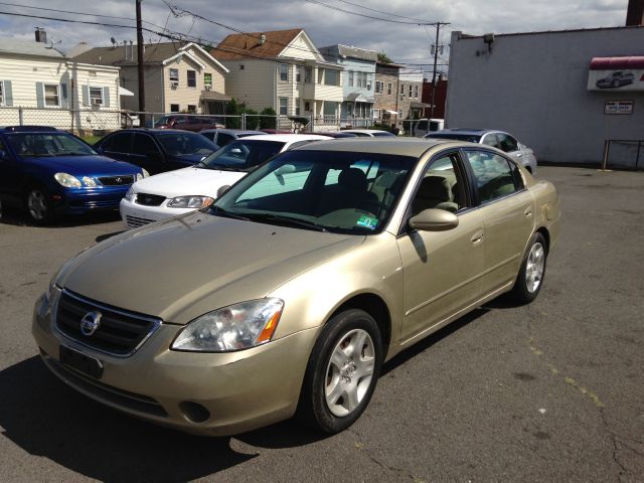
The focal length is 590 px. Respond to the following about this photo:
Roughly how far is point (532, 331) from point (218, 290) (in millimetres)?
3053

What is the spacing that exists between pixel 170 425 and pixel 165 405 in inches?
4.6

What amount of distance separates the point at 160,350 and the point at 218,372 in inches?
11.9

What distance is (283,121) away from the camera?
42188 millimetres

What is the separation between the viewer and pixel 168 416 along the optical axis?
9.01 ft

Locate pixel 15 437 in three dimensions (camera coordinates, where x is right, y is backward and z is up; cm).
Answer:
(-166, -317, -106)

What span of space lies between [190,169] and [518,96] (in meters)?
22.0

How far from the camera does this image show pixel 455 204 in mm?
4355

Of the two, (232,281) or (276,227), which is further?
(276,227)

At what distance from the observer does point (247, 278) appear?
3.02 metres

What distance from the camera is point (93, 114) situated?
1438 inches

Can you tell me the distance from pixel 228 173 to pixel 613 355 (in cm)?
563

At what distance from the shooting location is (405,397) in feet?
12.1

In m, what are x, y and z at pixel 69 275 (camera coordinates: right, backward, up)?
(-1.45, -3.37, -0.19)

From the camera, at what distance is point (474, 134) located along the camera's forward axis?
42.5 feet

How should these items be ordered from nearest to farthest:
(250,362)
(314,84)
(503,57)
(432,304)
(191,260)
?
(250,362)
(191,260)
(432,304)
(503,57)
(314,84)

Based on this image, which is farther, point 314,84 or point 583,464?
point 314,84

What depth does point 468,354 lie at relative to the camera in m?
4.39

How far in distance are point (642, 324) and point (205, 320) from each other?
4.09 m

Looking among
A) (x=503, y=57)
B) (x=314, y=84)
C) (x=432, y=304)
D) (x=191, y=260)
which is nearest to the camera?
(x=191, y=260)

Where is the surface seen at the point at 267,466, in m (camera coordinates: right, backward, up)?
(-0.28, -2.95, -1.13)

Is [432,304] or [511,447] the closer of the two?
[511,447]

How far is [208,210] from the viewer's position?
438cm
